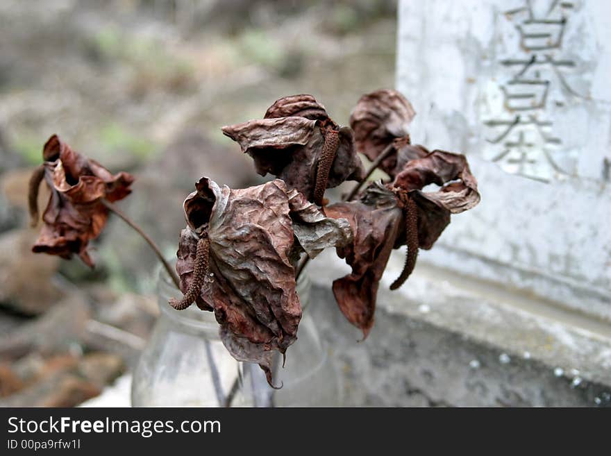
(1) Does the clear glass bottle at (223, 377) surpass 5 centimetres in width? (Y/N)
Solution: Y.
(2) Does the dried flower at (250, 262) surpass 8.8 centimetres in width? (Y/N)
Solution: N.
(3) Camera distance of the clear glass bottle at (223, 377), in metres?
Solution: 0.549 metres.
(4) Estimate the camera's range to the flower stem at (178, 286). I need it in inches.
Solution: 20.7 inches.
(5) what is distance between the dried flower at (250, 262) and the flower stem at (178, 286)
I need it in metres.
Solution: 0.098 metres.
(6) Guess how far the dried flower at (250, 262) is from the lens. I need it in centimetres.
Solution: 43.7 centimetres.
